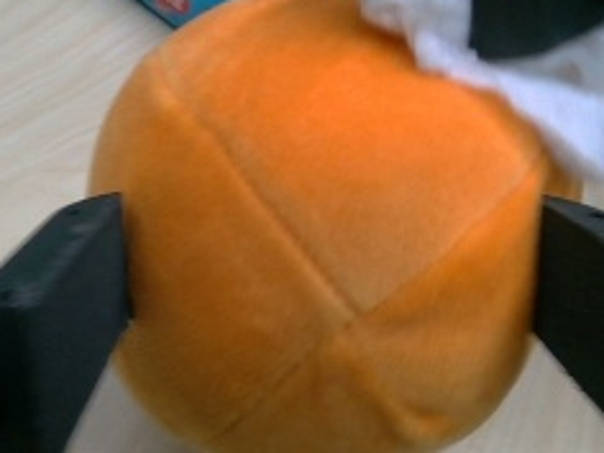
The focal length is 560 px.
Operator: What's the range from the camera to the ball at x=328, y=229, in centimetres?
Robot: 7.6 centimetres.
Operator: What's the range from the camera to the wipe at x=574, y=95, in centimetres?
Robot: 9.7 centimetres.
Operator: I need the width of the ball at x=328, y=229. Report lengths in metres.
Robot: 0.080 metres.
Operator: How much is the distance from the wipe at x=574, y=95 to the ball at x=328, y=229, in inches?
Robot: 2.1 inches.
